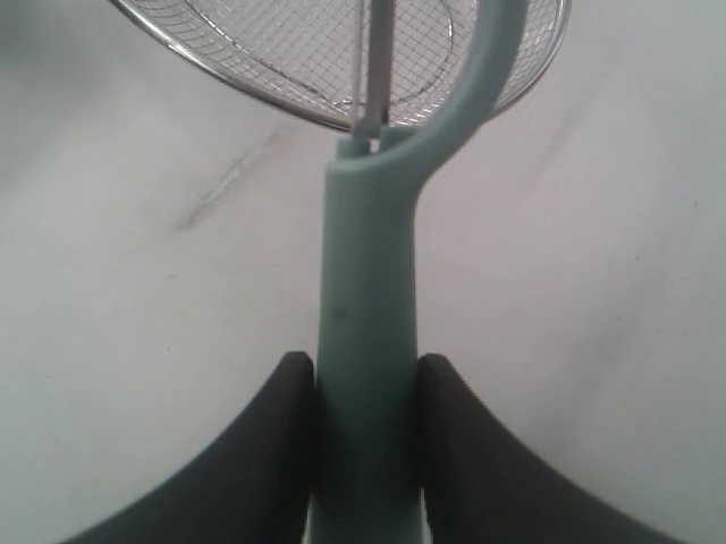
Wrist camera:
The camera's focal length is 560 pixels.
depth to the point at (722, 31) (millimeters):
381
more remote of the point at (579, 226) and the point at (167, 498):
point at (579, 226)
closer to camera (the point at (117, 201) vs the point at (585, 102)):
point at (117, 201)
the point at (722, 31) ↔ the point at (579, 226) distance (millimeters):
181
estimated depth of the point at (690, 357) (millimeters):
325
Euclidean the point at (585, 102)–the point at (167, 498) (millimeters):
353
the point at (583, 57) depth (millimeters):
363
d(the point at (583, 57), the point at (690, 357)) (millimeters):
195
